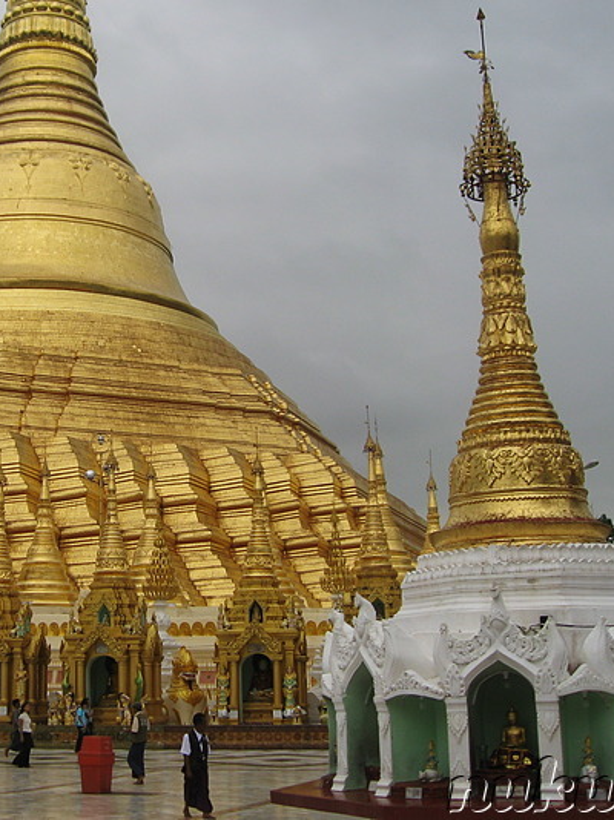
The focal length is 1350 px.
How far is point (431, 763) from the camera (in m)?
12.305
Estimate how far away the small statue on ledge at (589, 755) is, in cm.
1177.3
